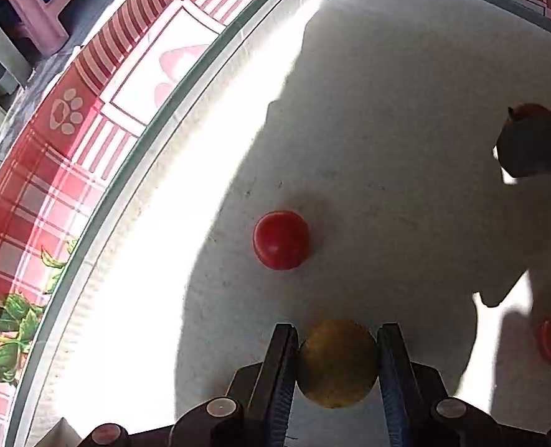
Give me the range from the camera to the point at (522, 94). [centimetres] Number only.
15
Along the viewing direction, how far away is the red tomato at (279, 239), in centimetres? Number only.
13
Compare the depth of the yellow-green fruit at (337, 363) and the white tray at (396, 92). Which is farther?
white tray
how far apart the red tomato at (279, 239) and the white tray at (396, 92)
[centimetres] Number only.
9
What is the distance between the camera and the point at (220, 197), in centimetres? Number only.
15
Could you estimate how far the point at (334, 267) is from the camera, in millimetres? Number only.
138
